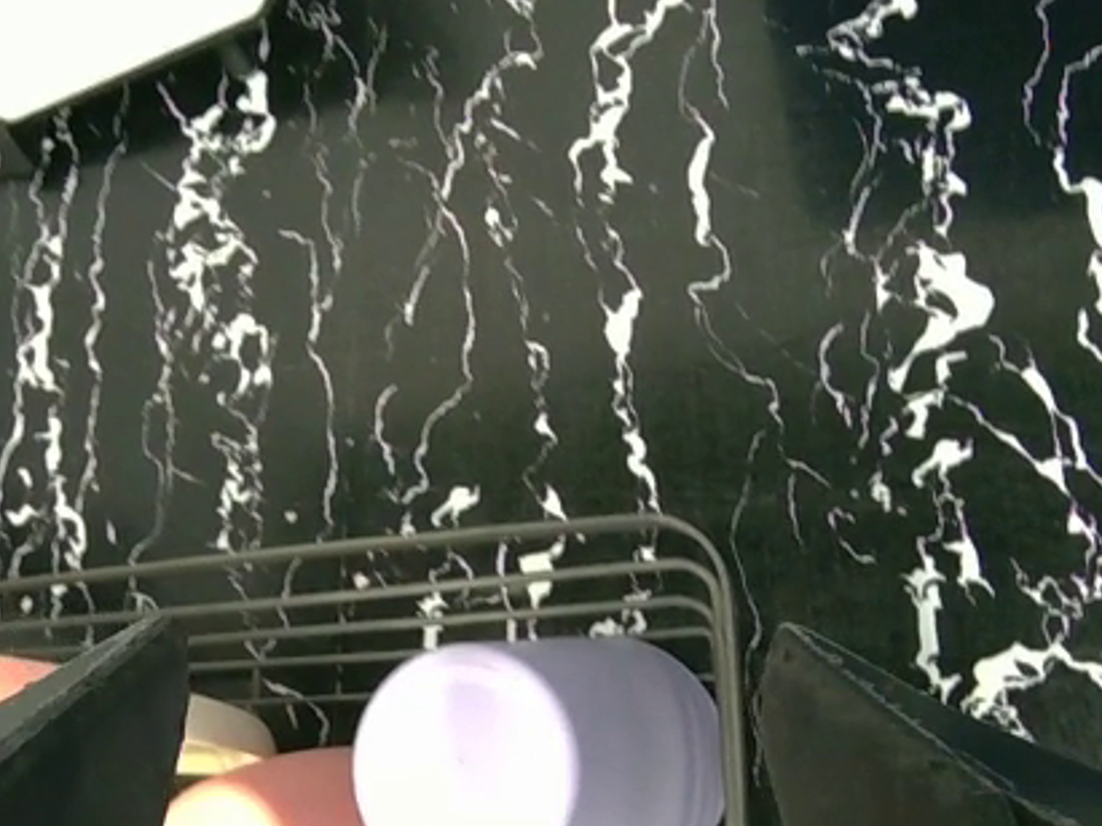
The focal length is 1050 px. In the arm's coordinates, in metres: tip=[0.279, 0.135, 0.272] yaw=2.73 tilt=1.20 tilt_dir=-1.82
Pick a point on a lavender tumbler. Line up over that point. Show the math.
Lavender tumbler: at (529, 771)
Where the gripper would land: (755, 760)
Error right in the picture ~ -0.029 m
Error up in the picture ~ -0.011 m
Picture right, in the arm's axes = (cos(yaw), sin(yaw)) = (cos(2.73), sin(2.73)) = (-0.916, 0.400)
Picture up, in the arm's axes = (-sin(yaw), cos(yaw)) = (-0.400, -0.916)
Move = error right * picture right + error up * picture up = -0.029 * (-0.916, 0.400) + (-0.011) * (-0.400, -0.916) = (0.031, -0.002) m
Target = tip + move = (0.279, 0.135) + (0.031, -0.002) = (0.310, 0.133) m
Length of the move = sqrt(0.031**2 + (-0.002)**2) = 0.031 m
Lined up before moving (within 0.02 m)? 0.031 >= 0.02, so no
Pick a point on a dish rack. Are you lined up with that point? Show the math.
Dish rack: at (679, 561)
Where the gripper would land: (755, 760)
Error right in the picture ~ -0.021 m
Error up in the picture ~ 0.073 m
Picture right, in the arm's axes = (cos(yaw), sin(yaw)) = (cos(2.73), sin(2.73)) = (-0.916, 0.400)
Picture up, in the arm's axes = (-sin(yaw), cos(yaw)) = (-0.400, -0.916)
Move = error right * picture right + error up * picture up = -0.021 * (-0.916, 0.400) + 0.073 * (-0.400, -0.916) = (-0.010, -0.075) m
Target = tip + move = (0.279, 0.135) + (-0.010, -0.075) = (0.269, 0.060) m
Length of the move = sqrt((-0.010)**2 + (-0.075)**2) = 0.076 m
Lined up (within 0.02 m)? 0.076 >= 0.02, so no
